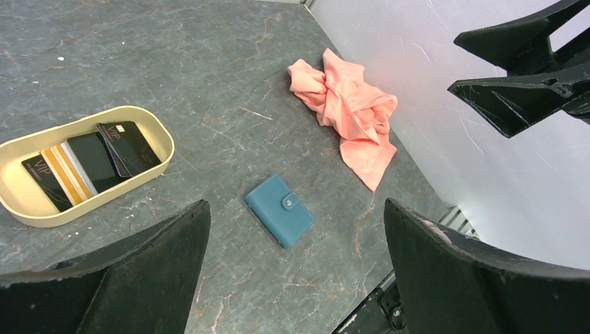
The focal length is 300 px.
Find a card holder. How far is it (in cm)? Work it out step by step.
Position in the image: (273, 202)
Edges: (260, 185), (301, 236)
Apparent span = sqrt((301 - 260)^2 + (236 - 185)^2) = 65 px
True span ≈ 10.3 cm
Distance = focal length * true span / apparent span = 300 * 10.3 / 65 = 47.5 cm
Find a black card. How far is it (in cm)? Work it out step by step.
Position in the image: (122, 133)
Edges: (114, 122), (145, 170)
Apparent span = sqrt((145 - 114)^2 + (170 - 122)^2) = 57 px
True span ≈ 8.1 cm
Distance = focal length * true span / apparent span = 300 * 8.1 / 57 = 42.6 cm
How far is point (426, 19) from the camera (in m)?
0.692
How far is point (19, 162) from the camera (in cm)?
35.0
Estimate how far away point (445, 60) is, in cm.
68.9
